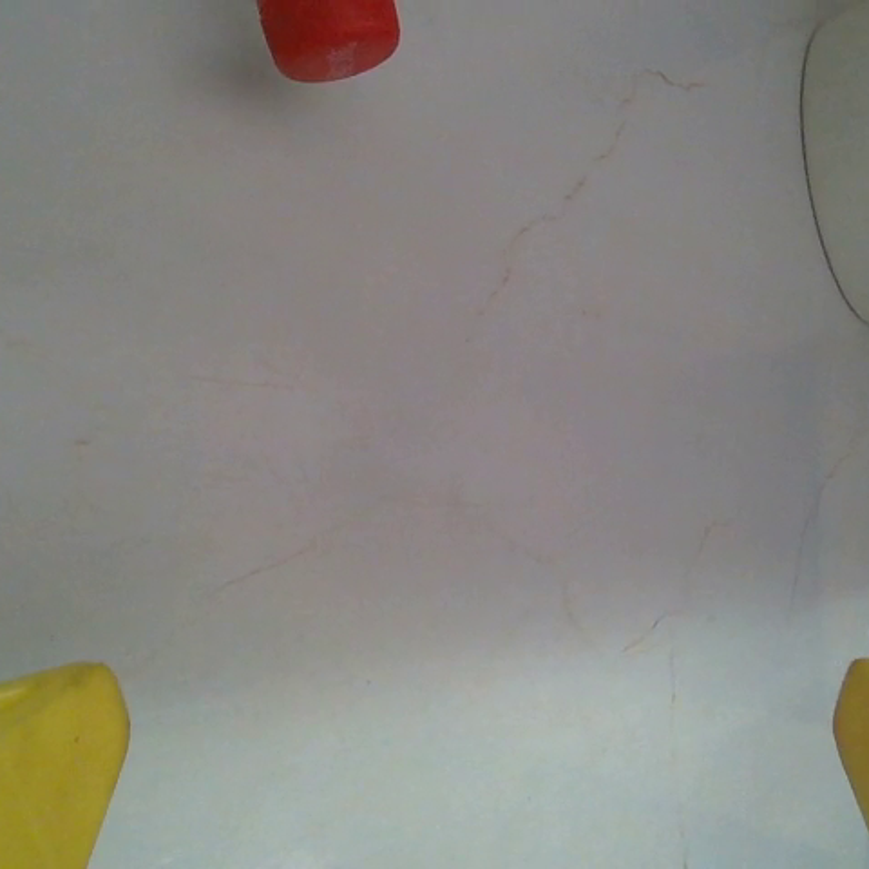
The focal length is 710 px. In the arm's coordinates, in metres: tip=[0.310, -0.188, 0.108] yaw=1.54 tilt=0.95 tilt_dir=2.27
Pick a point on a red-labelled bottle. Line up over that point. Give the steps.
Red-labelled bottle: at (323, 40)
Spot straight below the gripper: (180, 632)
Offset right in the picture ≈ 0.009 m
Offset up in the picture ≈ 0.125 m
Picture right, in the arm's axes = (cos(yaw), sin(yaw)) = (cos(1.54), sin(1.54)) = (0.031, 1.000)
Picture up, in the arm's axes = (-sin(yaw), cos(yaw)) = (-1.000, 0.031)
Move = offset right × picture right + offset up × picture up = 0.009 × (0.031, 1.000) + 0.125 × (-1.000, 0.031) = (-0.125, 0.013) m
Goal = tip + move = (0.310, -0.188) + (-0.125, 0.013) = (0.185, -0.175) m
Length of the move = √((-0.125)² + 0.013²) = 0.126 m
Already lined up (within 0.02 m)? 0.126 ≥ 0.02, so no
